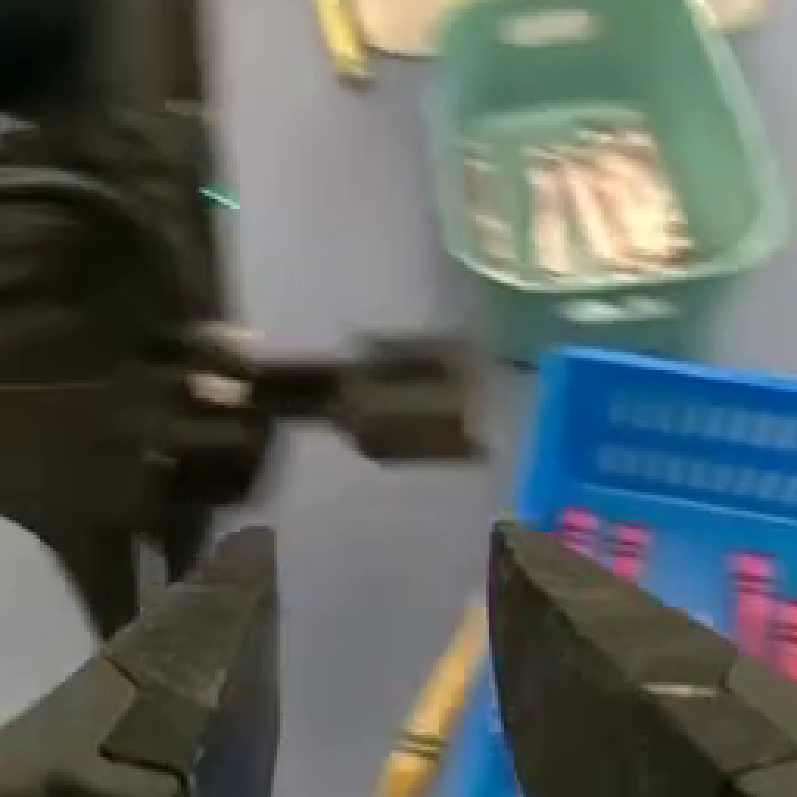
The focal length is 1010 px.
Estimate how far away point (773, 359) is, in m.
0.359
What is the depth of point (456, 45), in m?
0.405
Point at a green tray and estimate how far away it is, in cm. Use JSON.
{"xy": [596, 51], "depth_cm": 41.5}
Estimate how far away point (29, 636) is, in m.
0.348
